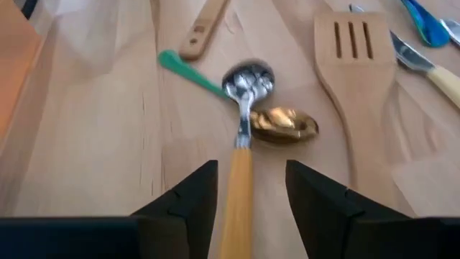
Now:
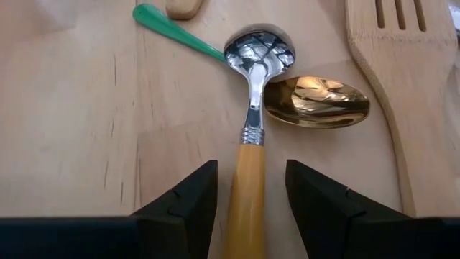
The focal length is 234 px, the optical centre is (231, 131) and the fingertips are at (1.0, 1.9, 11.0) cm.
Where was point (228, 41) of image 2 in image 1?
[226, 73]
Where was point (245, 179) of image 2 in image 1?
[238, 179]
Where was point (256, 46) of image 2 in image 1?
[248, 76]
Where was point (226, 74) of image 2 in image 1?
[224, 101]
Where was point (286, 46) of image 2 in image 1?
[269, 75]
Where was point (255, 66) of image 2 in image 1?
[245, 92]
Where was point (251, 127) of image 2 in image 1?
[242, 135]
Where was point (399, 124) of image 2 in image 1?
[352, 130]
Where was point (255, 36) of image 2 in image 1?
[248, 68]
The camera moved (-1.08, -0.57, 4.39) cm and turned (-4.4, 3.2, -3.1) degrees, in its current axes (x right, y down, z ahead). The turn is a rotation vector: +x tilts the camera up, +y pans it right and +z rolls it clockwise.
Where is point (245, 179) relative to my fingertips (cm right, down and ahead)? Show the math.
In image 1: (238, 179)
Lens distortion: small
Corrected for the turn = (238, 179) rotated by (4.4, -3.2, 3.1) degrees = (223, 160)
Parallax in x = 223 - 245 = -22 px
Pixels from centre = 223 - 231 = -8 px
Depth = (focal length · move right - pixels from centre · move ahead) / parallax = (234 · (-1.08) - (-8) · 4.39) / (-22) = (-252.72 - (-35.12)) / (-22) = -217.6 / (-22) = 9.9 cm
Right of the camera = (x - centre x) · depth / focal length = (245 - 231) · 9.9 / 234 = 0.6 cm
Down from the camera = (y - centre y) · depth / focal length = (179 - 131) · 9.9 / 234 = 2.0 cm
From the fingertips = (right, down, depth) - fingertips = (0.6, 2.0, 9.9) - (1.0, 1.9, 11.0) = (-0.4, 0.1, -1.1) cm
Between the fingers? yes
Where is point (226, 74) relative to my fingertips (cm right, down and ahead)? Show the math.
In image 1: (224, 101)
Lens distortion: small, but the parallax is too slight for a reliable depth
Estimated depth ≈ 13.6 cm
Right of the camera = (x - centre x) · depth / focal length = (226 - 231) · 13.6 / 234 = -0.3 cm
Down from the camera = (y - centre y) · depth / focal length = (74 - 131) · 13.6 / 234 = -3.3 cm
From the fingertips = (right, down, depth) - fingertips = (-0.3, -3.3, 13.6) - (1.0, 1.9, 11.0) = (-1.3, -5.2, 2.6) cm
Between the fingers? no
